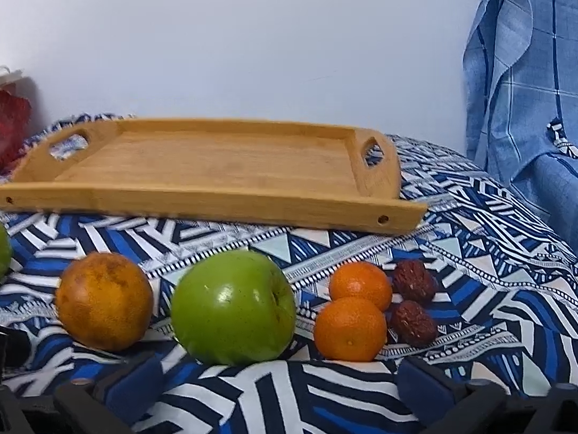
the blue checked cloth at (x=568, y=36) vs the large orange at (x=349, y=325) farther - the blue checked cloth
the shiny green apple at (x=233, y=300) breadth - 2.2 inches
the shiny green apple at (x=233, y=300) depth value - 6.4 inches
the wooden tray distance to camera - 14.6 inches
